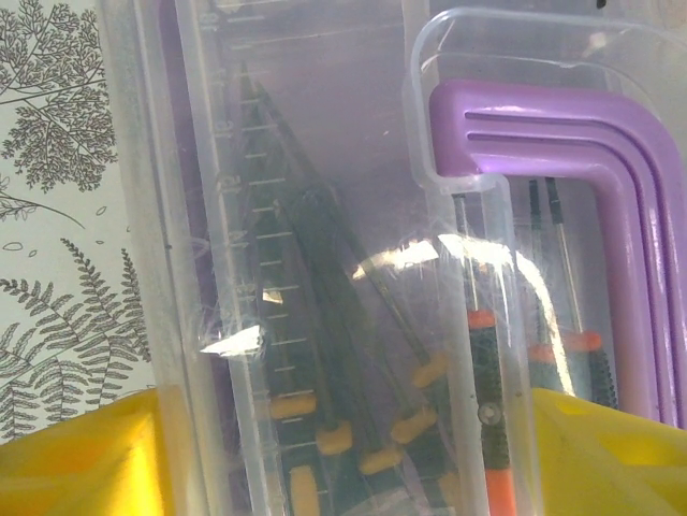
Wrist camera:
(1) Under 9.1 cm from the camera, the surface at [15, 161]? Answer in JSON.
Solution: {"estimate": false}
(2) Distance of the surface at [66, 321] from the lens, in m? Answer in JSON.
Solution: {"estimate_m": 0.198}
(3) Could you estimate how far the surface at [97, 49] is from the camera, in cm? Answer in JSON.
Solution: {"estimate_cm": 19.4}
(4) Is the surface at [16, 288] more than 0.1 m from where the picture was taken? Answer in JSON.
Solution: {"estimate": true}
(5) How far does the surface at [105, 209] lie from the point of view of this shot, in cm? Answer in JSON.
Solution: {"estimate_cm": 19.7}
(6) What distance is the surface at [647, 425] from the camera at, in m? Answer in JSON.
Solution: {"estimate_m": 0.071}
